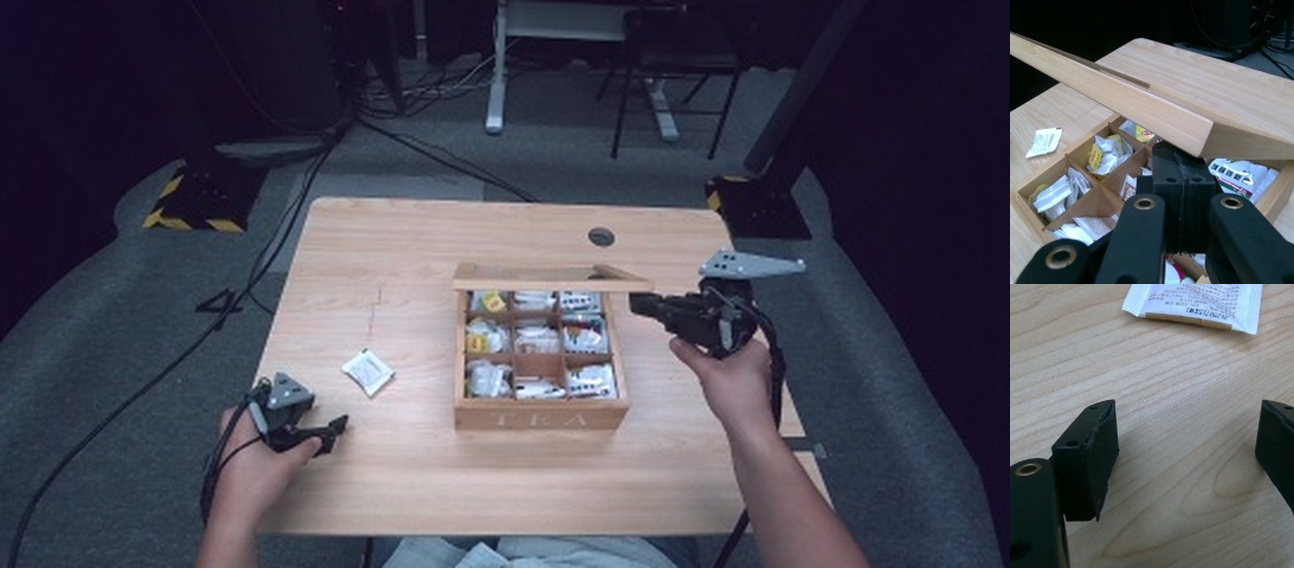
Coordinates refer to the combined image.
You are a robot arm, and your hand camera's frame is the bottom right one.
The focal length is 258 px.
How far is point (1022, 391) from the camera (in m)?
0.116
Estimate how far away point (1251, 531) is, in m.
0.096
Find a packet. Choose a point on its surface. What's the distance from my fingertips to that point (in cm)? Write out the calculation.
Where the fingertips would meet: pixel (1182, 415), depth ≈ 10.8 cm
Packet: pixel (1195, 304), depth ≈ 12.8 cm
Forward = object depth − fingertip depth = 12.8 − 10.8 = 2.0 cm
Right of the fingertips ≈ 0.7 cm
Down from the fingertips ≈ -5.6 cm
Distance = √(forward² + right² + down²) = √(2.0² + 0.7² + (-5.6)²) = 6.0 cm
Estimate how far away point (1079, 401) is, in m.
0.115
